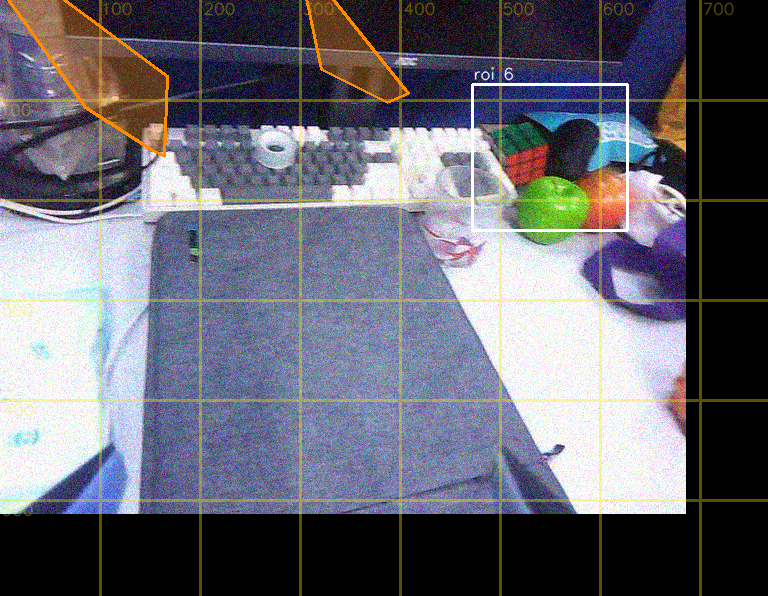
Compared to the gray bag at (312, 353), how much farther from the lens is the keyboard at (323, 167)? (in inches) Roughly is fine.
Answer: Relative to the camera, the keyboard at (323, 167) is deeper than the gray bag at (312, 353) by 7 inches.
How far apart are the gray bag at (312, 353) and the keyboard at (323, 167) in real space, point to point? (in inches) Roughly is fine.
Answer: The segment joining the gray bag at (312, 353) and the keyboard at (323, 167) has a length of 10 inches.
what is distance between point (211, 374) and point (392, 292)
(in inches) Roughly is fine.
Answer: A straight line from point (211, 374) to point (392, 292) would be 7 inches long.
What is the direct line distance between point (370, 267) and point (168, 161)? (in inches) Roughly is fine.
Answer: The distance separating point (370, 267) and point (168, 161) is roughly 10 inches.
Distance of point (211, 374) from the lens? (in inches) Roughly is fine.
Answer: The distance between the camera and point (211, 374) comes out to 14 inches.
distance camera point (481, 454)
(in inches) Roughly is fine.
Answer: Point (481, 454) appears at a camera distance of 14 inches.
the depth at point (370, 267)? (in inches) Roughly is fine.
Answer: From where the picture was taken, point (370, 267) is about 19 inches away.
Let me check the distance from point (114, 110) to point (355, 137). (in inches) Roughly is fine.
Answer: The segment joining point (114, 110) and point (355, 137) has a length of 11 inches.
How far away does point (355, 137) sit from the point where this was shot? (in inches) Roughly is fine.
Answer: In this image, the depth of point (355, 137) is roughly 24 inches.
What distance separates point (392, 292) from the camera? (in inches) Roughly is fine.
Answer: The depth of point (392, 292) is 18 inches.
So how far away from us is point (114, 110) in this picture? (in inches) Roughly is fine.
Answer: The estimated depth of point (114, 110) from the camera is 18 inches.
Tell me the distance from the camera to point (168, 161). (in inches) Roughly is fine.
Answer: The camera is separated from point (168, 161) by 21 inches.
